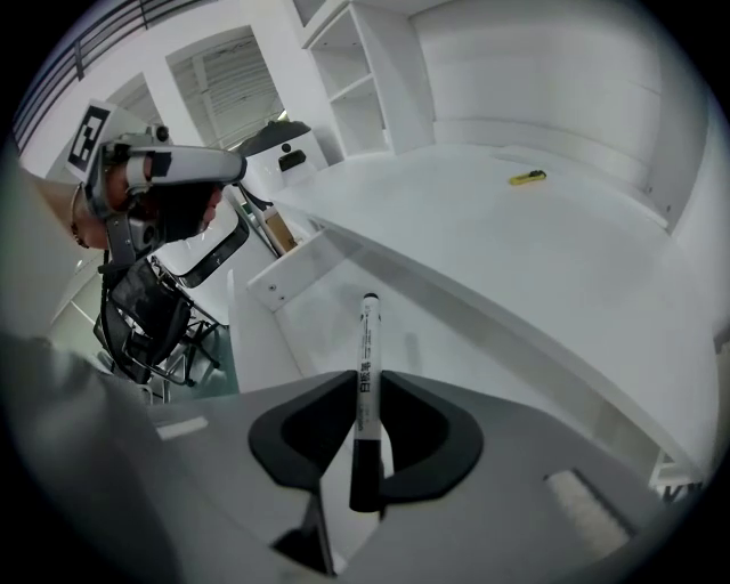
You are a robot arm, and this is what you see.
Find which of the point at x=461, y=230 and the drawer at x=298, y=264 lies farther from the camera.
That would be the drawer at x=298, y=264.

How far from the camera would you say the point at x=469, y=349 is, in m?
It's about 0.185 metres away.

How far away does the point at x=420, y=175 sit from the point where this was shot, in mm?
The depth is 267 millimetres.

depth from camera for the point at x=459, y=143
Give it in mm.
I'd estimate 448 millimetres.

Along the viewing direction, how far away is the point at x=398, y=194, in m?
Somewhere near 0.225 metres.

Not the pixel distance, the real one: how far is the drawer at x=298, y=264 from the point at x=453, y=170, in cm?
Straight line: 33.3 centimetres.

